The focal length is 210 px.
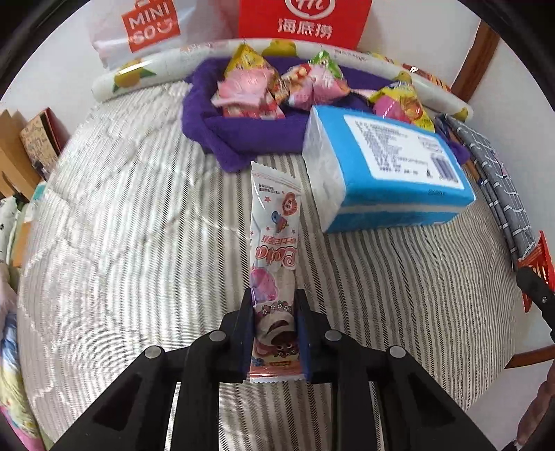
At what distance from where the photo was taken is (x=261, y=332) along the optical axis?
0.102m

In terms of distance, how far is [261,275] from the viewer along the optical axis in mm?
102

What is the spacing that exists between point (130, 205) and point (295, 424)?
216 mm

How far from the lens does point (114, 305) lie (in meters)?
0.121

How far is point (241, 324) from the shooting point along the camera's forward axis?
0.288 ft

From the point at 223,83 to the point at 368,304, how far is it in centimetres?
25.0

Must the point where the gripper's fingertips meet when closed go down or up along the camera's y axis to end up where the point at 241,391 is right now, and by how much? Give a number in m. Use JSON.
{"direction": "down", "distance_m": 0.061}

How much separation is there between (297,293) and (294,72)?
0.725 ft

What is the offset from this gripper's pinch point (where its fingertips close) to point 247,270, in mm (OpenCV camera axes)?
(-18, -15, 14)

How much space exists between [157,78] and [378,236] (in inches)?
15.23

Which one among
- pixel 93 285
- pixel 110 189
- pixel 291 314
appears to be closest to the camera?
pixel 291 314

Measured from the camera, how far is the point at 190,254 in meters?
0.145

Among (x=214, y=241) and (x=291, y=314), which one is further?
(x=214, y=241)

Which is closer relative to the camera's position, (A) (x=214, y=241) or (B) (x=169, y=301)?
(B) (x=169, y=301)

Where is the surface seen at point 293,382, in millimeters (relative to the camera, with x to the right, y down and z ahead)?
(13, 92, 116)

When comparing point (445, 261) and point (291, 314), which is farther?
point (445, 261)

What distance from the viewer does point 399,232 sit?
0.171 meters

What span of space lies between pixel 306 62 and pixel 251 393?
1.359 feet

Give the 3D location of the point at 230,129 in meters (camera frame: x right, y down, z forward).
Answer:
(-0.035, -0.091, 0.154)

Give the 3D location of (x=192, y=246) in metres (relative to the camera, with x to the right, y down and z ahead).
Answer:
(-0.059, 0.004, 0.148)

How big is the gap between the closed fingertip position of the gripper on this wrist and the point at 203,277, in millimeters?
50

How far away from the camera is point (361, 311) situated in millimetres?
139

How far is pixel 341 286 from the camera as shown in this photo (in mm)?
145

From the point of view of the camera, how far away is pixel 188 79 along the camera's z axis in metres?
0.245

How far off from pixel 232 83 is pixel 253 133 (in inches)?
3.17

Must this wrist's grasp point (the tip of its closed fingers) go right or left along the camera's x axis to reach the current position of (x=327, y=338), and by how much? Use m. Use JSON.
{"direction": "right", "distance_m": 0.022}

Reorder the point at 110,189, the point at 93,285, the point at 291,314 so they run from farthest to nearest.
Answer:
the point at 110,189
the point at 93,285
the point at 291,314
